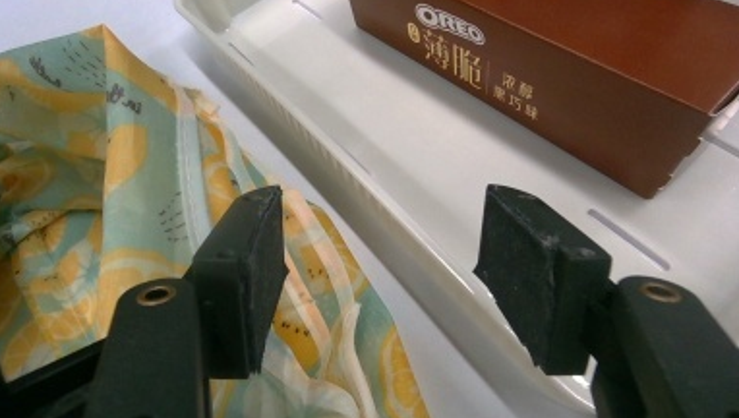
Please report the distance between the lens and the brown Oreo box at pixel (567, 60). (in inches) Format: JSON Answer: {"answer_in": 6.1}
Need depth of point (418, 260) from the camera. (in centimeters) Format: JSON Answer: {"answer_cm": 17.6}
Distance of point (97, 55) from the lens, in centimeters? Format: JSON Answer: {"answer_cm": 12.6}
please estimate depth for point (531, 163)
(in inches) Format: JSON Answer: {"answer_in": 7.6}
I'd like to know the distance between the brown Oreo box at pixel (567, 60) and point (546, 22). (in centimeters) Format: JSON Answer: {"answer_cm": 1.8}
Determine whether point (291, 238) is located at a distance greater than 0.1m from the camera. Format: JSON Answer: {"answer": true}
